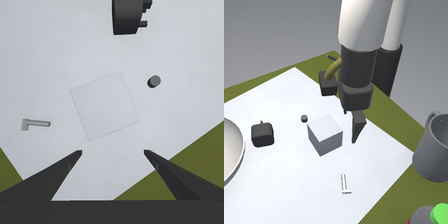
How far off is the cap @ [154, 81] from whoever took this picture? About 15 cm.
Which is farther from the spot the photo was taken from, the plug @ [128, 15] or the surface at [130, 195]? The surface at [130, 195].
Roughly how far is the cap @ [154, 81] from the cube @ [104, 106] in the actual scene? About 9 cm.
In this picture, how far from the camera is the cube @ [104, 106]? About 10 cm.
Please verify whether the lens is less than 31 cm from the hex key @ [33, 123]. Yep.
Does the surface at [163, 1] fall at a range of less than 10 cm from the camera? Nope.
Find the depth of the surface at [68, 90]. About 16 cm.
